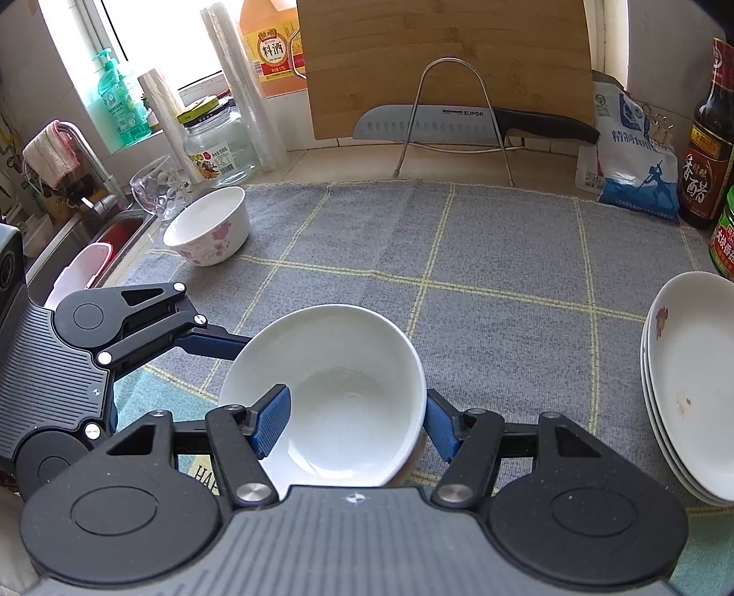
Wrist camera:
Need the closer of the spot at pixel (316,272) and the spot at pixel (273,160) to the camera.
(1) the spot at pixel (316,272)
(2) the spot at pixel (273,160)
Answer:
1
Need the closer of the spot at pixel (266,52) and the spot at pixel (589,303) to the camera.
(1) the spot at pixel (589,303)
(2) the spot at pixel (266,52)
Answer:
1
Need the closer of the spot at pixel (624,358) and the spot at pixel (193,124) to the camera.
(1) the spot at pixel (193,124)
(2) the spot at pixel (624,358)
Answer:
2
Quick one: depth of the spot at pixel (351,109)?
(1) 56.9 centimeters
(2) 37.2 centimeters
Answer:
2
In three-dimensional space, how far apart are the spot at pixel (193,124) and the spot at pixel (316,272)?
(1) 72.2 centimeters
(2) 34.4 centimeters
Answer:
2
